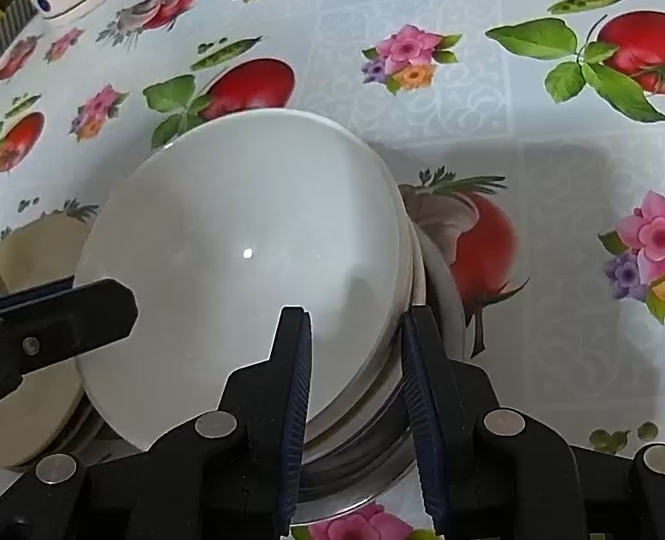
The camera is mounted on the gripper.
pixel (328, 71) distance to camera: 29.8 centimeters
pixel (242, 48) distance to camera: 34.0 centimeters
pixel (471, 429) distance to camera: 8.3 centimeters
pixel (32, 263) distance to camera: 28.0 centimeters
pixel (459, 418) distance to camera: 8.6 centimeters
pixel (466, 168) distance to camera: 23.6 centimeters
